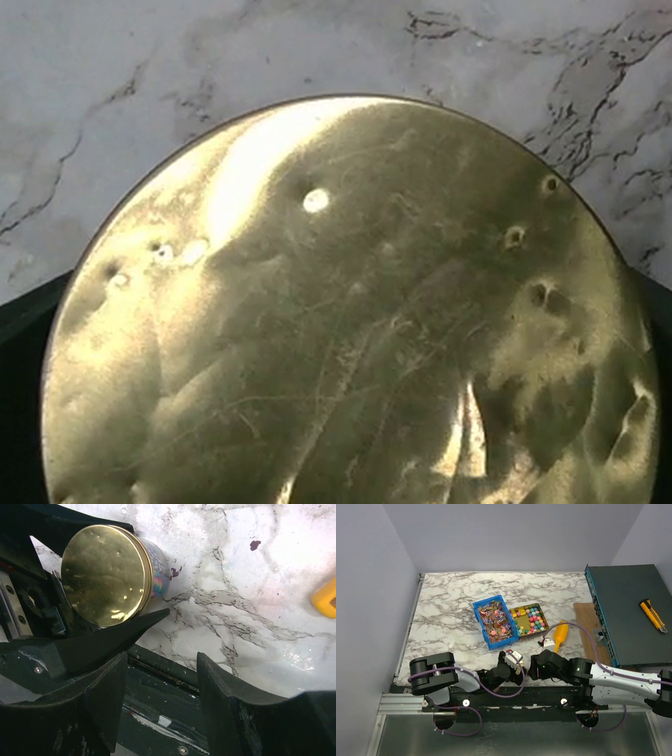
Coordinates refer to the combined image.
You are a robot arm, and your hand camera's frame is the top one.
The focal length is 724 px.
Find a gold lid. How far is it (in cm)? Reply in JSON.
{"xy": [348, 359], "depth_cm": 9.1}
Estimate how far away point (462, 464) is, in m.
0.089
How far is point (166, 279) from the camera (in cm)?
9.1
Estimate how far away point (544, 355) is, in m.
0.094
